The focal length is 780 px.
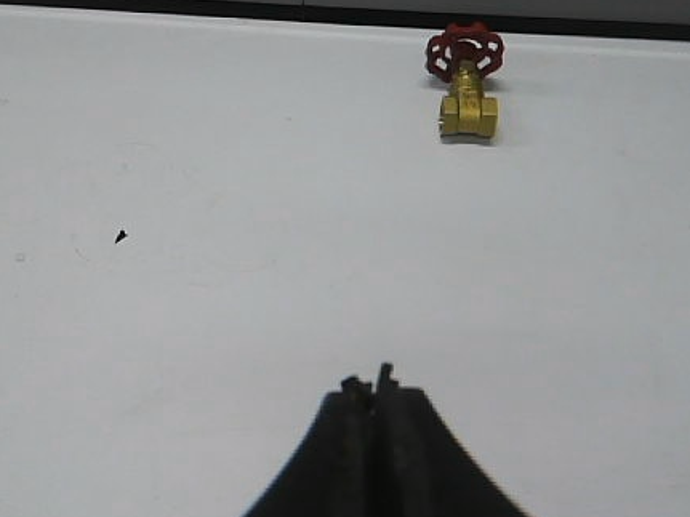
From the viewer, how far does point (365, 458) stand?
103 millimetres

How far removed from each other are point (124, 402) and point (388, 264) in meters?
0.152

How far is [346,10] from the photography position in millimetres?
584

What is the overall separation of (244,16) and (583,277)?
1.068ft

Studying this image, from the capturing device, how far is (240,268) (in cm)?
41.9

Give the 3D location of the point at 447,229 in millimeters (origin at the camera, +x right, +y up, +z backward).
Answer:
(58, 16, -444)

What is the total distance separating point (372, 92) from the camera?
0.530 m

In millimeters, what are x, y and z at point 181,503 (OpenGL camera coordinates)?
(-67, -101, -328)

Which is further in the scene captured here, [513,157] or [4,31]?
[4,31]

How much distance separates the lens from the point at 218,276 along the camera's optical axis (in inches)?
16.33

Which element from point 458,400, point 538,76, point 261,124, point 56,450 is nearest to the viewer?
point 56,450

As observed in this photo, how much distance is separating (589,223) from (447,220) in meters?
0.083

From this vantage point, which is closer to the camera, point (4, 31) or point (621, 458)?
point (621, 458)

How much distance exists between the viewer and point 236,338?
0.387 metres

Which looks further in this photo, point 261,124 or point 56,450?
point 261,124

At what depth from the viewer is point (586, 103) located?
53.1cm

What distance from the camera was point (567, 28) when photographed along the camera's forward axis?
588 mm

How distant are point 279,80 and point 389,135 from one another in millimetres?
91

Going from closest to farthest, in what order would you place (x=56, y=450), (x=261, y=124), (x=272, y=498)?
(x=272, y=498)
(x=56, y=450)
(x=261, y=124)

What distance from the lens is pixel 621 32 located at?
0.587m

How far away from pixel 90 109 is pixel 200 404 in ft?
0.776

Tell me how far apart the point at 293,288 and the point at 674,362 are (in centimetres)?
19.5

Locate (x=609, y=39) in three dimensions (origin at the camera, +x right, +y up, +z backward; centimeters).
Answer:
(19.8, 16.4, -58.6)
